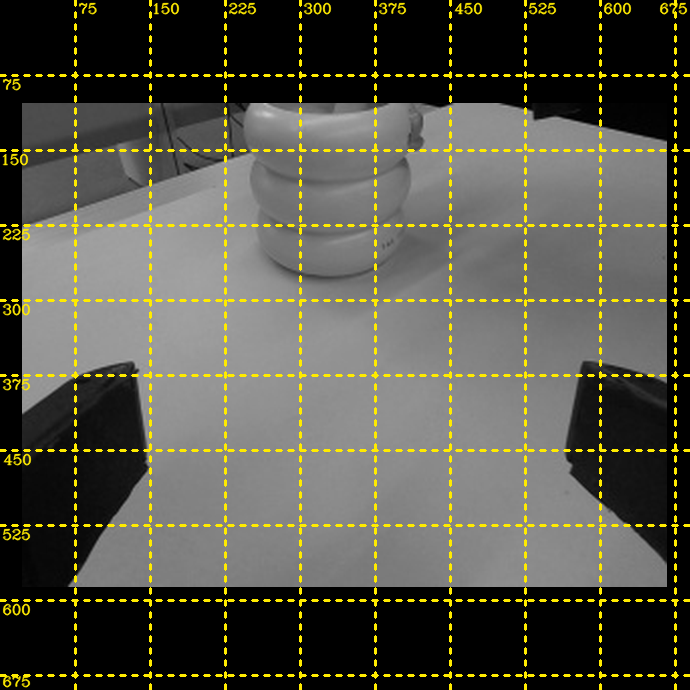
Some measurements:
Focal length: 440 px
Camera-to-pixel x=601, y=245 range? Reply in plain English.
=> Its depth is about 333 mm.
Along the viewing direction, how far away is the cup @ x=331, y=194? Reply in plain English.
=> The camera is 248 mm from the cup @ x=331, y=194.
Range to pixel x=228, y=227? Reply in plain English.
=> The camera is 341 mm from pixel x=228, y=227.
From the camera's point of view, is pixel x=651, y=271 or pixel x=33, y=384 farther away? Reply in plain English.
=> Pixel x=651, y=271 is further.
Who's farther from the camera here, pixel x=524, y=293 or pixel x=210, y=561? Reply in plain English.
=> The more distant is pixel x=524, y=293.
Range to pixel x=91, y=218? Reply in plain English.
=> 388 mm or so.
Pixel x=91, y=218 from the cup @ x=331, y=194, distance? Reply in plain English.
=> roughly 267 mm
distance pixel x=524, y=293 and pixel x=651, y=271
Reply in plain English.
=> Roughly 98 mm.
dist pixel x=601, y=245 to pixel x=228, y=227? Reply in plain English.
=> 282 mm
